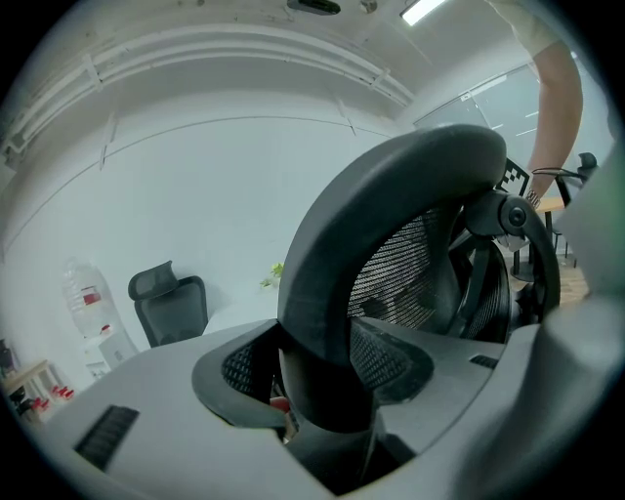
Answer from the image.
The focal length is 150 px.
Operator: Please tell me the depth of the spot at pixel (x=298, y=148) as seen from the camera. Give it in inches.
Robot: 47.6 inches
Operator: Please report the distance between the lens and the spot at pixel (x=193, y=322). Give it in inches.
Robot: 25.9 inches
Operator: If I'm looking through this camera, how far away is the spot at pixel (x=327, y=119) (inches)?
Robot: 55.6 inches
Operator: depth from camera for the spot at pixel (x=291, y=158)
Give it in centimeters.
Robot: 117.1 centimeters
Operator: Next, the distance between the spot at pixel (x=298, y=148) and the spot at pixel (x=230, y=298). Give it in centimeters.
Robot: 134.7 centimeters
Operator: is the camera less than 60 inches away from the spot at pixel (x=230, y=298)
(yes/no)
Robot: Yes
